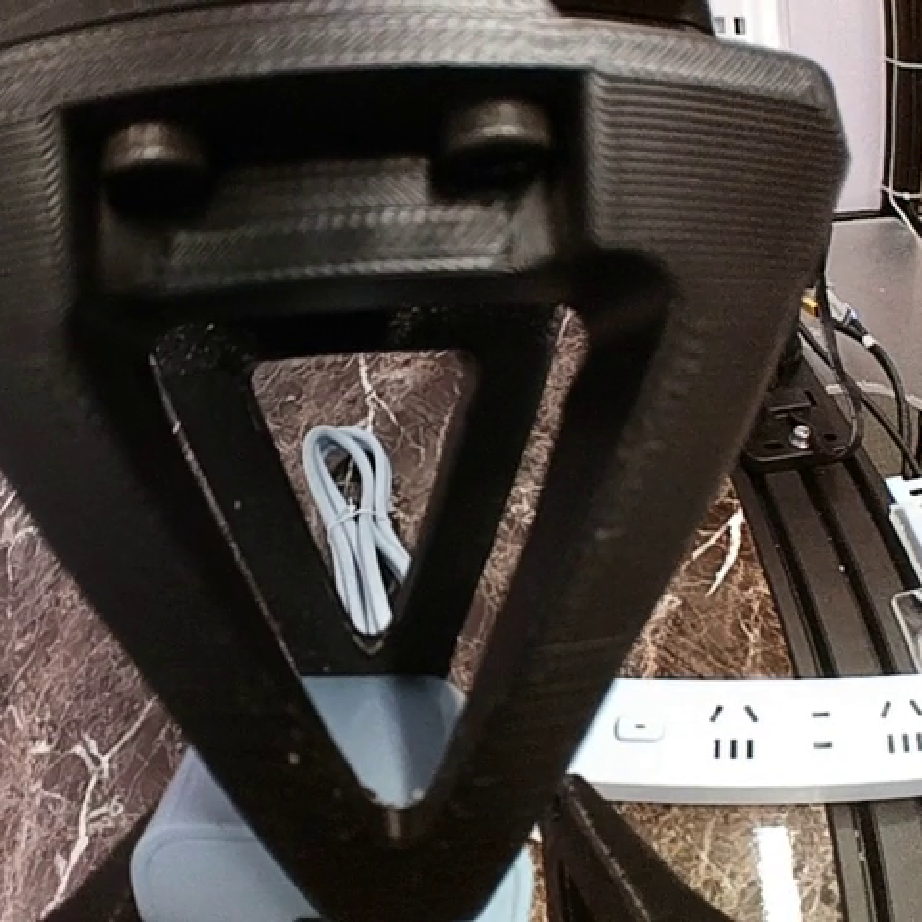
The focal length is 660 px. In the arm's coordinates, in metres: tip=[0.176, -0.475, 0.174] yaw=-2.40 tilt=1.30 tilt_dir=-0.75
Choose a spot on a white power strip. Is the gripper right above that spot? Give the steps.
White power strip: at (878, 738)
Spot straight below the gripper: (385, 812)
Error right in the image: about 0.150 m
Error up in the image: about 0.035 m
Image right, in the arm's axes = (cos(yaw), sin(yaw)) = (cos(-2.40), sin(-2.40)) = (-0.737, -0.675)
Image up, in the arm's axes = (-sin(yaw), cos(yaw)) = (0.675, -0.737)
Move = error right * image right + error up * image up = 0.150 * (-0.737, -0.675) + 0.035 * (0.675, -0.737) = (-0.087, -0.127) m
New position = tip + move = (0.176, -0.475) + (-0.087, -0.127) = (0.089, -0.602) m
Length of the move = sqrt((-0.087)^2 + (-0.127)^2) = 0.154 m
Lined up (within 0.02 m)? 0.154 >= 0.02, so no
